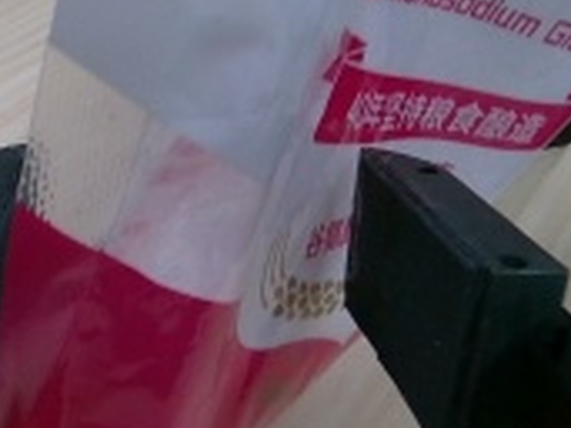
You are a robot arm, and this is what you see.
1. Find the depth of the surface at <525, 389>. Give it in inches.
3.4
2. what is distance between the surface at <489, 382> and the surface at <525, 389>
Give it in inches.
0.2
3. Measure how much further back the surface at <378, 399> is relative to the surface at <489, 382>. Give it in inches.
5.6
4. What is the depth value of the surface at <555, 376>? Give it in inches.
3.2
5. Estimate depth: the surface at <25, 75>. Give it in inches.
11.4
